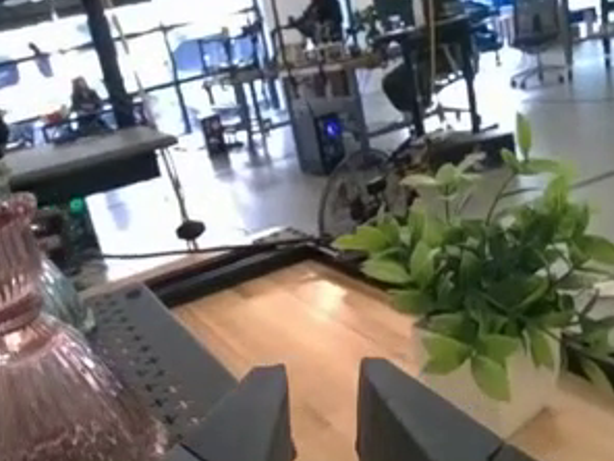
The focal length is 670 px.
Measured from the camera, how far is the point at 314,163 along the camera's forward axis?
16.086 feet

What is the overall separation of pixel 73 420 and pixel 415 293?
23.6 centimetres

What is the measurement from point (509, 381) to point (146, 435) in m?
0.228

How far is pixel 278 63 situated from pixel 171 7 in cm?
86.4

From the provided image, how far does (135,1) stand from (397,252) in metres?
4.863

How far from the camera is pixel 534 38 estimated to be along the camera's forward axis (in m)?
4.876

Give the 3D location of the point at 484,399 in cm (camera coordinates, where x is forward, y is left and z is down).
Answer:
(38.4, -10.1, 9.7)

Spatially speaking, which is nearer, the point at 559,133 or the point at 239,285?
the point at 239,285

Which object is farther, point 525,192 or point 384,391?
point 525,192

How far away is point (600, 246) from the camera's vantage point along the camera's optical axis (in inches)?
14.48

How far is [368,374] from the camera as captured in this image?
0.313ft

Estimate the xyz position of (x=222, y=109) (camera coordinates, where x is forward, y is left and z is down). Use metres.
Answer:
(5.043, 0.638, -0.900)

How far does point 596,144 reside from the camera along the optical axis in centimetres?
413.3

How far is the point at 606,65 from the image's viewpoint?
5005mm

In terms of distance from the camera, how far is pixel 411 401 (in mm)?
86

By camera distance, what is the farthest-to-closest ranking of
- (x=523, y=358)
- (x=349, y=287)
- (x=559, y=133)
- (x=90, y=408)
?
1. (x=559, y=133)
2. (x=349, y=287)
3. (x=523, y=358)
4. (x=90, y=408)

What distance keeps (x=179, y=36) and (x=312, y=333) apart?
182.21 inches

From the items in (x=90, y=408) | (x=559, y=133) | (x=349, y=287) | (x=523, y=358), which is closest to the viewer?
(x=90, y=408)

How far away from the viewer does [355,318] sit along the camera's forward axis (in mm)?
619

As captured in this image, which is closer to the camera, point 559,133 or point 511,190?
point 511,190

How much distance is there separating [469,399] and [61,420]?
269 mm

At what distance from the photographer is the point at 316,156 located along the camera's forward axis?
4883mm

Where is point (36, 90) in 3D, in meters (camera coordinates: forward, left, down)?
(4.071, 1.671, -0.860)
